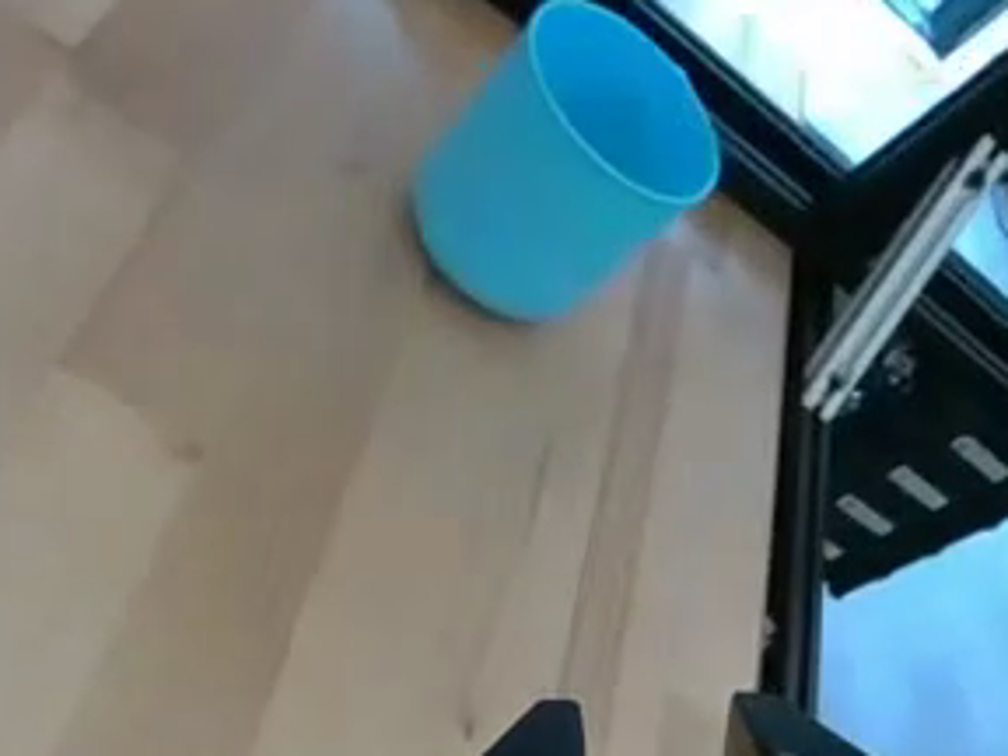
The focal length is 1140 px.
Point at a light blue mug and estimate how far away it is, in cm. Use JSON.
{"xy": [572, 162], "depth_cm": 37.0}
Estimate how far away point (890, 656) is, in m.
1.882
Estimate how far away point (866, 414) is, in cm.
68.5
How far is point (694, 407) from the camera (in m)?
0.504
